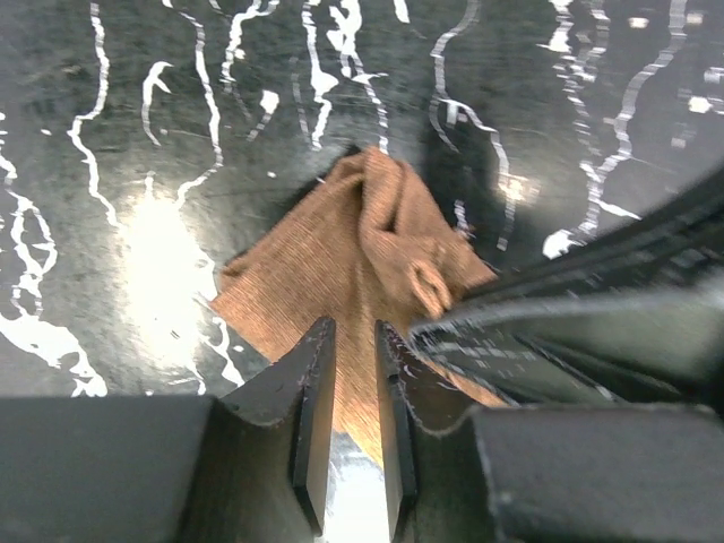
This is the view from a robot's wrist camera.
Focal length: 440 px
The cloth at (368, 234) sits 0.035 meters from the gripper's fingertips.
